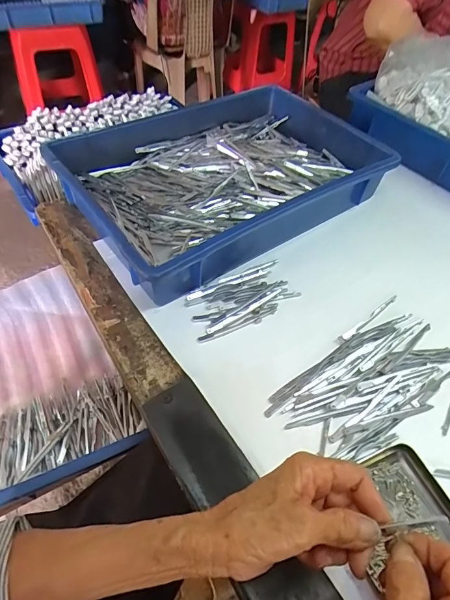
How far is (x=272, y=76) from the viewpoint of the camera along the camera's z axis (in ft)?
6.91

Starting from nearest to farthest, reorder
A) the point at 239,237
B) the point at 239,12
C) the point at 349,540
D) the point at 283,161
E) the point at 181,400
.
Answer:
the point at 349,540 → the point at 181,400 → the point at 239,237 → the point at 283,161 → the point at 239,12

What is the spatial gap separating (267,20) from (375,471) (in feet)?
6.82

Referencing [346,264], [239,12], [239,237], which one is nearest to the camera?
[239,237]

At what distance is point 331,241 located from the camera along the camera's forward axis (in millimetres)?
528

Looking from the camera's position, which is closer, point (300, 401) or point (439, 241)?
point (300, 401)

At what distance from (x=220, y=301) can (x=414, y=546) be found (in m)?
0.28

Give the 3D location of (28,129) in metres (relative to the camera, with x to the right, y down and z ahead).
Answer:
(-0.398, -0.345, 0.759)

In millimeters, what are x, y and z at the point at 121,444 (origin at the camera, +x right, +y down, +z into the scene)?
(-119, 165, 430)

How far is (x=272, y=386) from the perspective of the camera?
0.38 meters

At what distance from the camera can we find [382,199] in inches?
23.25

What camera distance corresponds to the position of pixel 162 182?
557mm

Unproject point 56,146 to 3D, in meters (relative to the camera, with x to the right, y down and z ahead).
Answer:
(-0.234, -0.213, 0.519)

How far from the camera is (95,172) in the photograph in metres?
0.56

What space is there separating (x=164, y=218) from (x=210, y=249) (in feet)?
0.43

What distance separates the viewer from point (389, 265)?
50.4 centimetres

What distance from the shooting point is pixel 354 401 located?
36.7 cm

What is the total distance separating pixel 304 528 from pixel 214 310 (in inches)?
10.03

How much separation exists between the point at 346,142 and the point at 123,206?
37.6cm

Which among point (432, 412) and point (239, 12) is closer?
point (432, 412)

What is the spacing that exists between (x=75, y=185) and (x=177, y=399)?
292 millimetres

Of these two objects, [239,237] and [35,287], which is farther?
[35,287]

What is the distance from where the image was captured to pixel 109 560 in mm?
231
